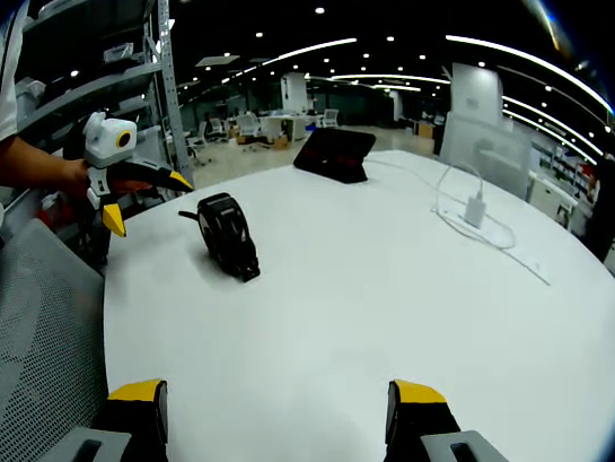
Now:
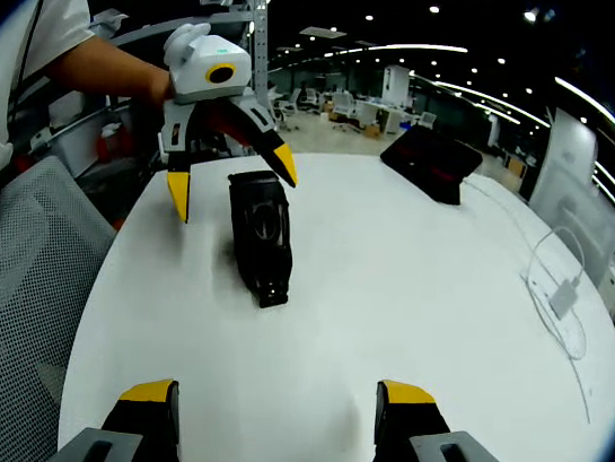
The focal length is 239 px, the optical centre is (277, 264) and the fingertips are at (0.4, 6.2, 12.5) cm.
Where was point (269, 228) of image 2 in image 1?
[236, 225]
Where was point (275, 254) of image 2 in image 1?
[242, 247]
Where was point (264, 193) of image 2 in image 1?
[226, 205]
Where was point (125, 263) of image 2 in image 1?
[126, 290]
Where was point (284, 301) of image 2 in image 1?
[258, 273]
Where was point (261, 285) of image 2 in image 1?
[240, 268]
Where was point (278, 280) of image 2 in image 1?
[250, 261]
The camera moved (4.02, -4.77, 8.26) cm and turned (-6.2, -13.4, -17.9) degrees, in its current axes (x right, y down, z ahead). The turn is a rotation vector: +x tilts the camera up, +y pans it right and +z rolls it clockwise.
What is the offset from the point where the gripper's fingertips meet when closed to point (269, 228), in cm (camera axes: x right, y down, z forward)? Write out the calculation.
In image 1: (236, 225)
Lens distortion: small
Corrected for the turn = (236, 225) rotated by (6.2, 13.4, 17.9) degrees = (309, 196)
Shift in x = 309 − 269 = 40 px
Pixels from centre = 309 − 277 = 32 px
Depth = (focal length × move right − pixels from centre × move ahead) / shift = (239 × 4.02 − 32 × 8.26) / 40 = (960.78 − 264.32) / 40 = 696.46 / 40 = 17.4 cm
Right of the camera = (x − centre x) × depth / focal length = (269 − 277) × 17.4 / 239 = -0.6 cm
Down from the camera = (y − centre y) × depth / focal length = (228 − 264) × 17.4 / 239 = -2.6 cm
Offset = (right, down, depth) − fingertips = (-0.6, -2.6, 17.4) − (0.4, 6.2, 12.5) = (-1.0, -8.8, 4.9) cm
If I closed now, would that point be between the fingertips? no
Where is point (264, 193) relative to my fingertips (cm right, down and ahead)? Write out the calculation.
In image 1: (226, 205)
Lens distortion: small
Corrected for the turn = (226, 205) rotated by (6.2, 13.4, 17.9) degrees = (306, 173)
Shift in x = 306 − 264 = 42 px
Pixels from centre = 306 − 277 = 29 px
Depth = (focal length × move right − pixels from centre × move ahead) / shift = (239 × 4.02 − 29 × 8.26) / 42 = (960.78 − 239.54) / 42 = 721.24 / 42 = 17.2 cm
Right of the camera ≈ -0.9 cm
Down from the camera ≈ -5.3 cm
Offset = (right, down, depth) − fingertips = (-0.9, -5.3, 17.2) − (0.4, 6.2, 12.5) = (-1.3, -11.5, 4.7) cm
If I closed now, would that point be between the fingertips? no
